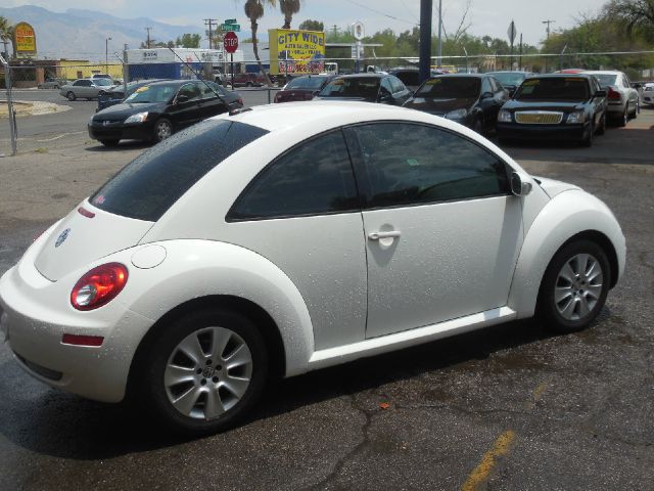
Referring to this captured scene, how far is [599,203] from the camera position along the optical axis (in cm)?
482

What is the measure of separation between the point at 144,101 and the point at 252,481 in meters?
14.6

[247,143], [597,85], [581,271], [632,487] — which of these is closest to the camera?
[632,487]

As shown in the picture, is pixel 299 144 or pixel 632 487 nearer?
pixel 632 487

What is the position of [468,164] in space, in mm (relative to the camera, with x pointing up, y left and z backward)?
(480, -836, -4273)

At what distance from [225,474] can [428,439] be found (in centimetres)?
98

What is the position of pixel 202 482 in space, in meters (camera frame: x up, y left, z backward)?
(-1.02, 0.53, -3.11)

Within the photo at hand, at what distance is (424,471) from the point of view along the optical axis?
3178mm

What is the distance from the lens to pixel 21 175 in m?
11.9

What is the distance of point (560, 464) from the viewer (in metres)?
3.20

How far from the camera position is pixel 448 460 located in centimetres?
326

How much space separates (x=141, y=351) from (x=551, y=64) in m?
54.6

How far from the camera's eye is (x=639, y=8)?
35781 millimetres

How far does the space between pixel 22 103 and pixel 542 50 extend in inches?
1970

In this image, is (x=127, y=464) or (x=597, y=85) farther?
(x=597, y=85)

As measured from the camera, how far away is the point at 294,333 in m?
3.58

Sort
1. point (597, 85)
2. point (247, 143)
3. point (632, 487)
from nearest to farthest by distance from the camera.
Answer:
point (632, 487)
point (247, 143)
point (597, 85)

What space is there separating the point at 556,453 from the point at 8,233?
257 inches

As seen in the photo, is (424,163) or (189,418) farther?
(424,163)

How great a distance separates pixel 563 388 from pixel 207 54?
34.4 m

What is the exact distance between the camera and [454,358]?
4441 mm

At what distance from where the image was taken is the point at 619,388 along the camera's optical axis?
13.0 feet

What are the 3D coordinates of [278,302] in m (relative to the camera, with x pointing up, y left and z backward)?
(-0.27, 0.23, -3.49)
